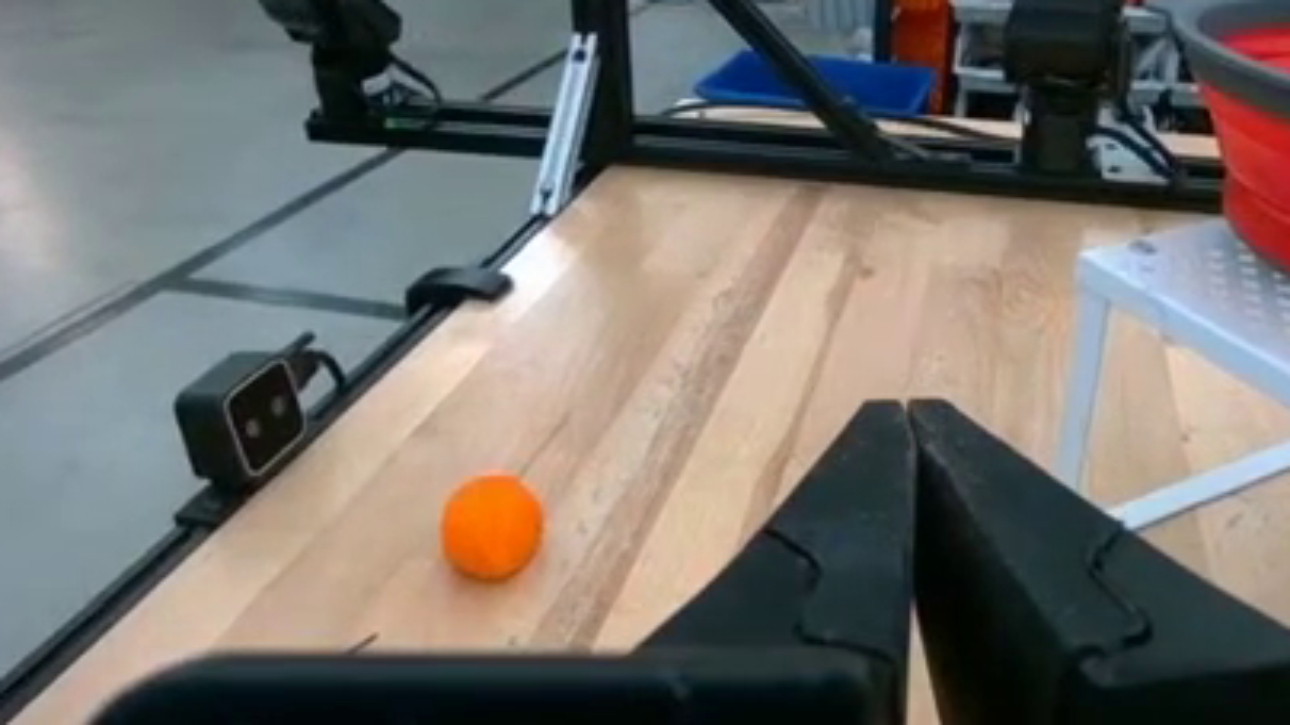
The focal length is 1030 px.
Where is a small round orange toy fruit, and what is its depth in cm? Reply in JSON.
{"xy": [493, 518], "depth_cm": 41.5}
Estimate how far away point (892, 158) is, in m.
0.803
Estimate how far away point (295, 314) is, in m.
2.265
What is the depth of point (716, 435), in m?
0.510
